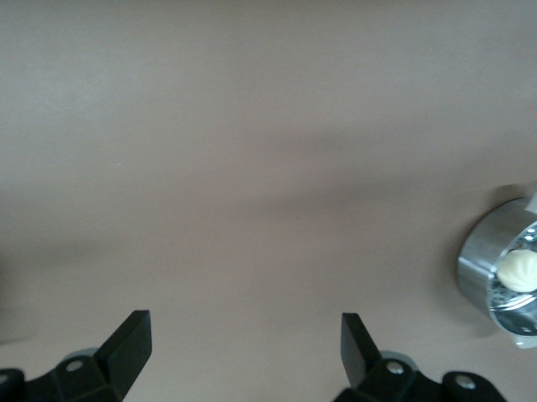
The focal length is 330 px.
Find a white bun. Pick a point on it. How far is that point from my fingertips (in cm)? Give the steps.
Where the fingertips would meet: pixel (249, 320), depth ≈ 16.4 cm
White bun: pixel (518, 270), depth ≈ 57.4 cm
Forward = object depth - fingertip depth = 57.4 - 16.4 = 41.0 cm
Right of the fingertips ≈ 45.3 cm
Down from the fingertips ≈ 6.2 cm
Total distance = √(forward² + right² + down²) = √(41.0² + 45.3² + 6.2²) = 61.4 cm
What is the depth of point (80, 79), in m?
0.42
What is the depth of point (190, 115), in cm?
45.5
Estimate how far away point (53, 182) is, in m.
0.45
